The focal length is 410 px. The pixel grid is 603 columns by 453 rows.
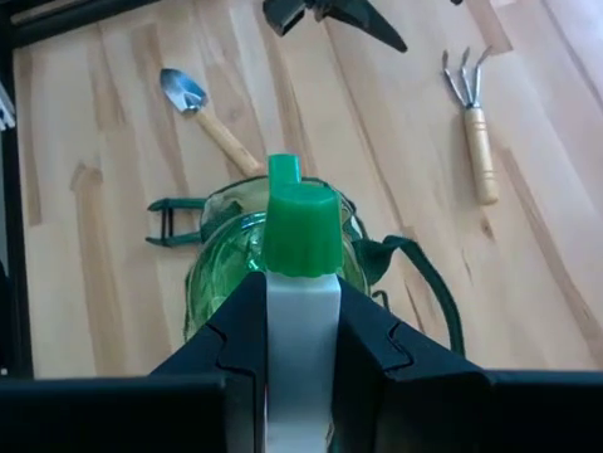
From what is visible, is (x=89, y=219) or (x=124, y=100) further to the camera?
(x=124, y=100)

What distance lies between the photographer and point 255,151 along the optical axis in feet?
1.352

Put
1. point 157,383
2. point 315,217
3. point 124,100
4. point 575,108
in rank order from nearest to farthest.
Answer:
point 157,383
point 315,217
point 575,108
point 124,100

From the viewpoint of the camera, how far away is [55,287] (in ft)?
1.276

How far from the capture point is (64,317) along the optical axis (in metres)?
0.380

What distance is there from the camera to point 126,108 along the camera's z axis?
43.5 centimetres

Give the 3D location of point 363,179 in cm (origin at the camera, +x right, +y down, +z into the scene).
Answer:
(5.8, -4.5, 39.8)

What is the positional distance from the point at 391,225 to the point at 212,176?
180 mm

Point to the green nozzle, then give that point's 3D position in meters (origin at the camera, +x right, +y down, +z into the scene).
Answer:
(299, 233), at (-0.001, 0.001, 0.083)

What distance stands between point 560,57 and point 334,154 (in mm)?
236

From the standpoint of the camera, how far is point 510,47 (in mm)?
423

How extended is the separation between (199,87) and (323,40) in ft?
0.468

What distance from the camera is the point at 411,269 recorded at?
0.375m

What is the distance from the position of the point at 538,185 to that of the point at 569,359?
0.148m

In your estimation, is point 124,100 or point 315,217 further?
point 124,100

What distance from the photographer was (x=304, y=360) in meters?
0.085

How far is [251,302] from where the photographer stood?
0.084 m

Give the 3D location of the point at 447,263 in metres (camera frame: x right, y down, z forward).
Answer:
(0.128, 0.032, 0.374)
